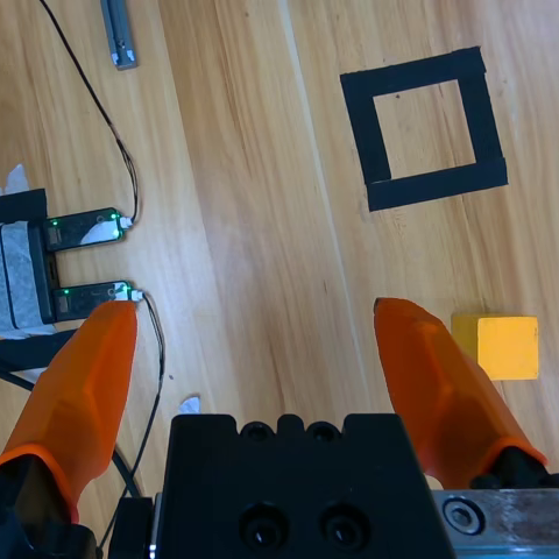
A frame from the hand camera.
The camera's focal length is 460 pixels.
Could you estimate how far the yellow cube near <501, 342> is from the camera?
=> 28.8 centimeters
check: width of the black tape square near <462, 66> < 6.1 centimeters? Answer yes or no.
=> No
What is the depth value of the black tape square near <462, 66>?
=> 32.7 centimeters
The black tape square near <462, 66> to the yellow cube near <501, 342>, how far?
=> 19.9 centimeters
